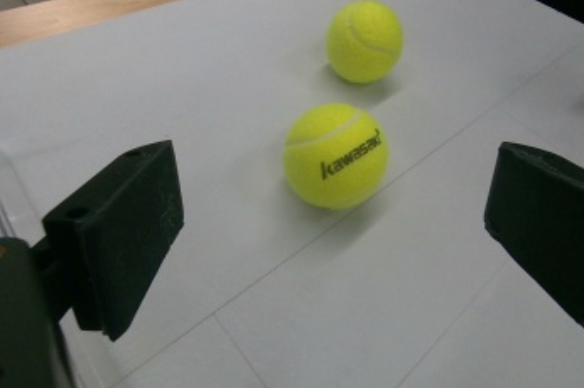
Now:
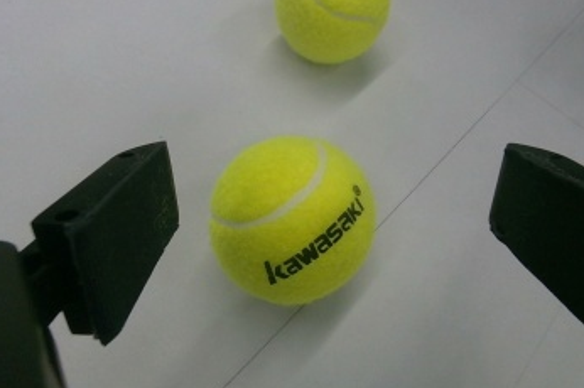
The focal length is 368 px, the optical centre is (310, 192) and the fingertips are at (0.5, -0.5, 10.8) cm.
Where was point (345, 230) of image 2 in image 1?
[369, 149]
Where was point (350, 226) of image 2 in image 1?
[372, 148]
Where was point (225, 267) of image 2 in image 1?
[293, 173]
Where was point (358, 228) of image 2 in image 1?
[377, 152]
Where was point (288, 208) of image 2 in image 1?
[337, 131]
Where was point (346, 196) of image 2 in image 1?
[371, 132]
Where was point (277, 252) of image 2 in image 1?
[330, 156]
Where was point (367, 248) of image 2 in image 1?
[382, 169]
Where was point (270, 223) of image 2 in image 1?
[327, 139]
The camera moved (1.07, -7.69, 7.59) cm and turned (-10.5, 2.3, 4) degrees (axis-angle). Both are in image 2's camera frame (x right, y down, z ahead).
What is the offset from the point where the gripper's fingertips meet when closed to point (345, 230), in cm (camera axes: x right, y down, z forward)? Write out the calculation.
Same point in image 1: (369, 149)
Lens distortion: small
Corrected for the turn = (369, 149) rotated by (10.5, -2.3, -4) degrees = (350, 75)
Disparity in y = 75 - 230 = -155 px
Pixels from centre = 75 - 192 = -117 px
Depth = (focal length × move down - pixels from centre × move ahead) / disparity = (368 × (-7.69) - (-117) × 7.59) / (-155) = (-2829.92 - (-888.03)) / (-155) = -1941.89 / (-155) = 12.5 cm
Right of the camera = (x - centre x) × depth / focal length = (345 - 310) × 12.5 / 368 = 1.2 cm
Down from the camera = (y - centre y) × depth / focal length = (230 - 192) × 12.5 / 368 = 1.3 cm
From the fingertips = (right, down, depth) - fingertips = (1.2, 1.3, 12.5) - (0.5, -0.5, 10.8) = (0.7, 1.8, 1.7) cm
Between the fingers? no
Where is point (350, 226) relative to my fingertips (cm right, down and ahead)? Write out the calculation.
Same point in image 1: (372, 148)
Lens distortion: small
Corrected for the turn = (372, 148) rotated by (10.5, -2.3, -4) degrees = (353, 74)
Disparity in y = 74 - 226 = -152 px
Pixels from centre = 74 - 192 = -118 px
Depth = (focal length × move down - pixels from centre × move ahead) / disparity = (368 × (-7.69) - (-118) × 7.59) / (-152) = (-2829.92 - (-895.62)) / (-152) = -1934.3 / (-152) = 12.7 cm
Right of the camera = (x - centre x) × depth / focal length = (350 - 310) × 12.7 / 368 = 1.4 cm
Down from the camera = (y - centre y) × depth / focal length = (226 - 192) × 12.7 / 368 = 1.2 cm
From the fingertips = (right, down, depth) - fingertips = (1.4, 1.2, 12.7) - (0.5, -0.5, 10.8) = (0.9, 1.7, 1.9) cm
Between the fingers? no
